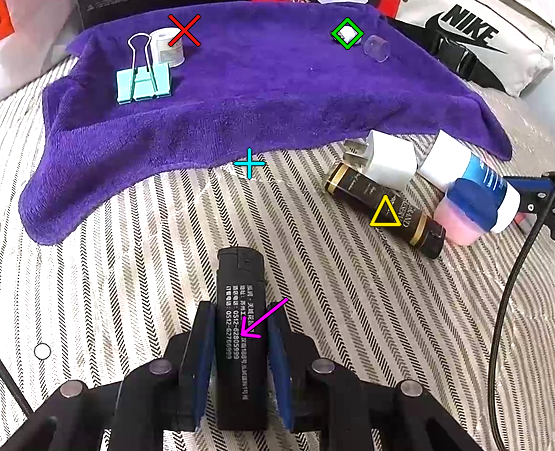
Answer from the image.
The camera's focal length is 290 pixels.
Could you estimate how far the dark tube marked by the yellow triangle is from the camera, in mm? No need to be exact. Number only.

156

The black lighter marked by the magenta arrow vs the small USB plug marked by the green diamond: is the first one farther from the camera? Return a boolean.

False

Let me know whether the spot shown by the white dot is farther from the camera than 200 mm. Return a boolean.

False

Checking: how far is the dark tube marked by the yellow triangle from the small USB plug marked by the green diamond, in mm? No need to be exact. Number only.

233

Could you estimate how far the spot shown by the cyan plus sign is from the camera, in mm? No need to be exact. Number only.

171

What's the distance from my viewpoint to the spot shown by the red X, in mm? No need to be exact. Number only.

248

